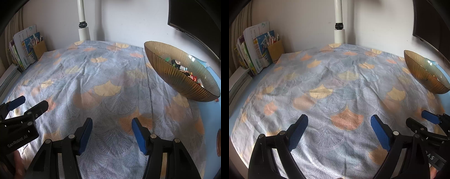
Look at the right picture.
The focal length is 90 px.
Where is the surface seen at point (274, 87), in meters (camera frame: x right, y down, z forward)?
(-0.203, -0.013, 0.213)

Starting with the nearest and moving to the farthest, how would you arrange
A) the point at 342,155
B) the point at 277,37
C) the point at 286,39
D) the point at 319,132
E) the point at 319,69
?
the point at 342,155 < the point at 319,132 < the point at 319,69 < the point at 277,37 < the point at 286,39

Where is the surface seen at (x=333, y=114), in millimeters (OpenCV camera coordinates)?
(-9, 42, 150)

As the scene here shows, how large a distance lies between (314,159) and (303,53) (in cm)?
40.1

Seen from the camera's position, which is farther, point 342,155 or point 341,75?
point 341,75

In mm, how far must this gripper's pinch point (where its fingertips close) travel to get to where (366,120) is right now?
53

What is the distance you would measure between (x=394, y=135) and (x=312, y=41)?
49.1cm

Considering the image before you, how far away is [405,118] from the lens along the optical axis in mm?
126

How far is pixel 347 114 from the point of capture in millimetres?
149

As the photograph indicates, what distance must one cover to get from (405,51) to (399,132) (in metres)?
0.312

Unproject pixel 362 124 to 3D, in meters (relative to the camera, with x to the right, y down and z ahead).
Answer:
(0.041, 0.057, 0.132)

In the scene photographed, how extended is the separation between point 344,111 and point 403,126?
0.406 ft

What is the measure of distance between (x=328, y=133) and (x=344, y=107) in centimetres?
5.9

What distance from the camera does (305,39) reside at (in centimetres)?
37.4

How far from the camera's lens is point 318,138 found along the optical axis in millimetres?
118

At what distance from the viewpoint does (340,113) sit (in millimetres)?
151

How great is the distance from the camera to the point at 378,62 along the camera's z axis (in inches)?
11.29

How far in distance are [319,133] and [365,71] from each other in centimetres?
21.1

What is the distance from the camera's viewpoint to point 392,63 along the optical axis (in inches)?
11.39

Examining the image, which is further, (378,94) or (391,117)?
(378,94)

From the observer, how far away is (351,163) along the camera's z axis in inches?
3.46

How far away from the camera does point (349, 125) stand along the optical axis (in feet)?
0.435

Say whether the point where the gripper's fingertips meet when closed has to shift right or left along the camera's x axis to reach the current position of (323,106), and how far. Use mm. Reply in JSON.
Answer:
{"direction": "left", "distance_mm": 29}

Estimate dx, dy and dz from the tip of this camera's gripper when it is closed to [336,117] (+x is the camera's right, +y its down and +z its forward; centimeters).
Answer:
(-0.3, 1.1, 1.6)

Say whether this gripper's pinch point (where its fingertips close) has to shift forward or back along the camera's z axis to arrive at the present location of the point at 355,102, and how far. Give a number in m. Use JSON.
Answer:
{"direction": "forward", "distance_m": 0.037}

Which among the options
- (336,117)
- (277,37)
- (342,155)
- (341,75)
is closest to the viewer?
(342,155)

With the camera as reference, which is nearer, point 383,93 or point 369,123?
point 369,123
